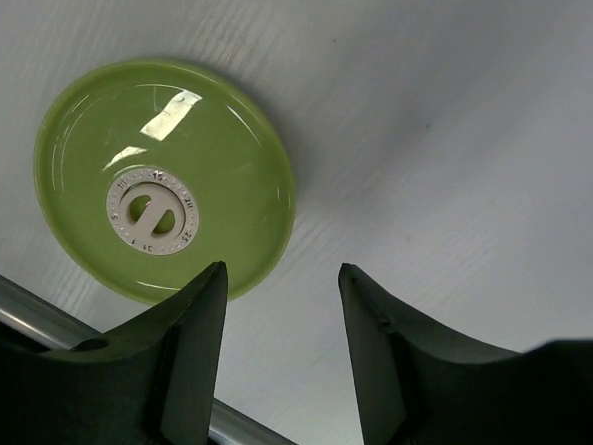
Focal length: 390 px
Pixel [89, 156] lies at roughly sixteen centimetres from the camera.
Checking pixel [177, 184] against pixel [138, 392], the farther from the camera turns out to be pixel [177, 184].
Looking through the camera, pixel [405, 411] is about seven centimetres away.
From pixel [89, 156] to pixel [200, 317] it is eleven centimetres.
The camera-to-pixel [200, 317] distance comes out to ten centimetres.
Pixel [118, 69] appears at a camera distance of fifteen centimetres.
